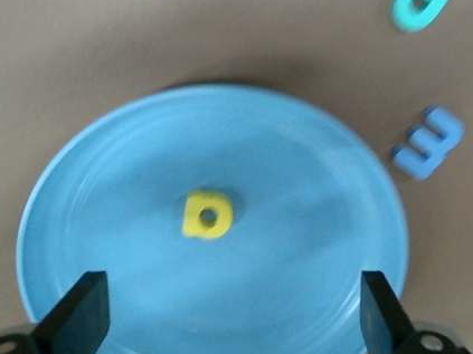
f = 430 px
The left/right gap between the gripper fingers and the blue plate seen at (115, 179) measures 7cm to the left.
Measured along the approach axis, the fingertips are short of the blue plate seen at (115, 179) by 6cm.
